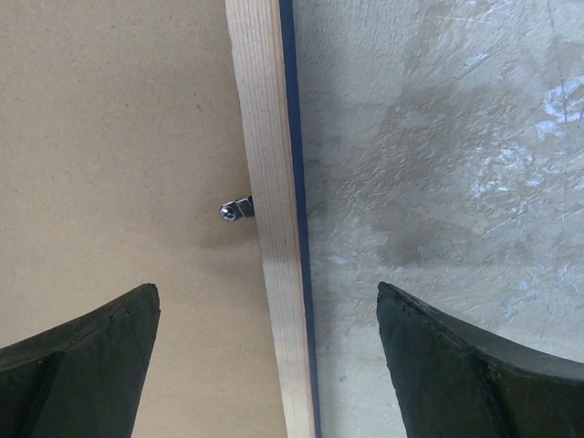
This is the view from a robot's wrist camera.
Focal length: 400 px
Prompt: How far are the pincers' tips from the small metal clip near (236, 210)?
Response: 3.5 centimetres

